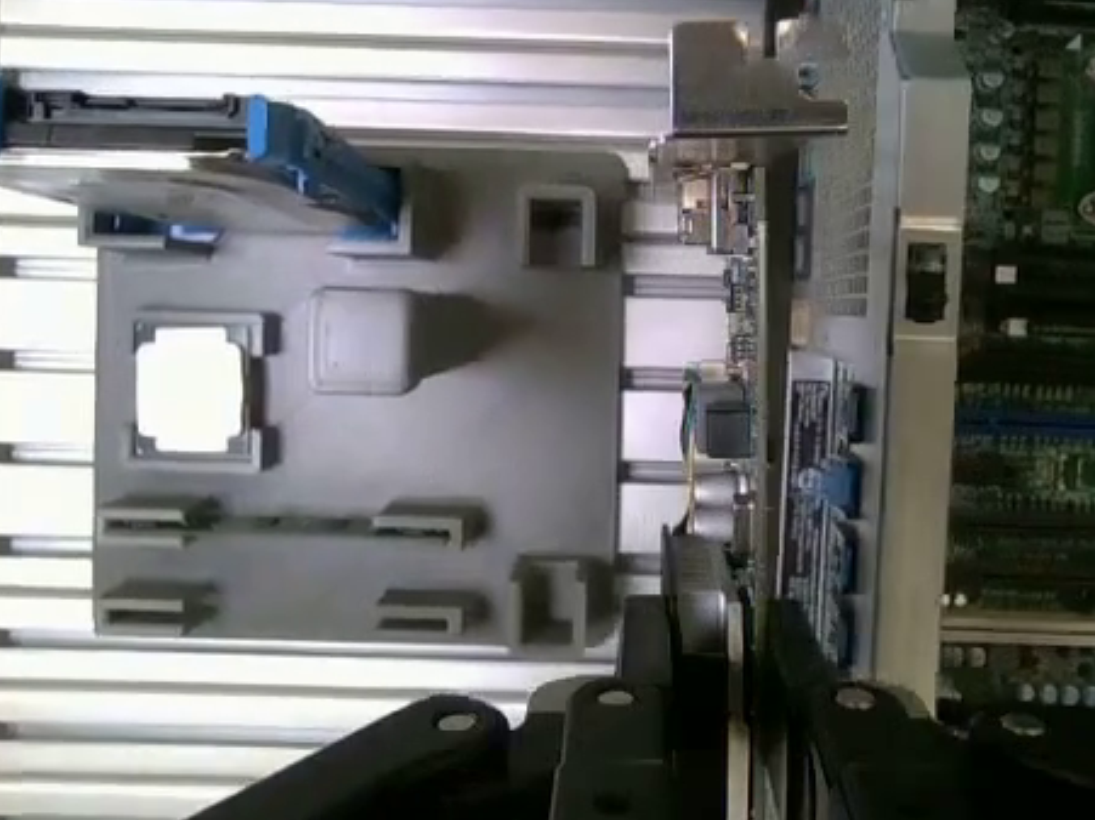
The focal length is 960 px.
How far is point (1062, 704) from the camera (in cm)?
38.3
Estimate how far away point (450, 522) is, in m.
0.375
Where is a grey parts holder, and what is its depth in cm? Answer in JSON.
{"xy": [426, 498], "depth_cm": 39.4}
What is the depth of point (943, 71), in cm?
23.3
